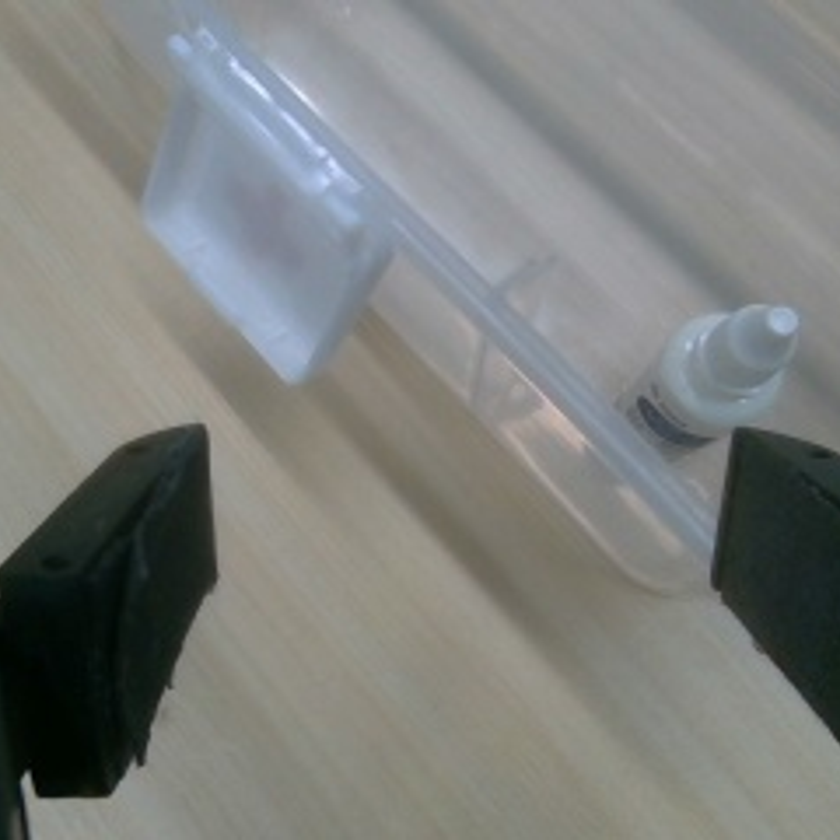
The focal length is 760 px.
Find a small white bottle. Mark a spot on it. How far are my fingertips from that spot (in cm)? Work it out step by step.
Where the fingertips would meet: pixel (454, 464), depth ≈ 11.2 cm
Small white bottle: pixel (715, 372), depth ≈ 17.7 cm
Ahead = object depth − fingertip depth = 17.7 − 11.2 = 6.5 cm
Right of the fingertips ≈ 6.6 cm
Down from the fingertips ≈ -1.7 cm
Total distance = √(ahead² + right² + down²) = √(6.5² + 6.6² + (-1.7)²) = 9.4 cm
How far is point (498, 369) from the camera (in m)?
0.25
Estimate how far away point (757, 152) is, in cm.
26.1
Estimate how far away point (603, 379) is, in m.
0.25
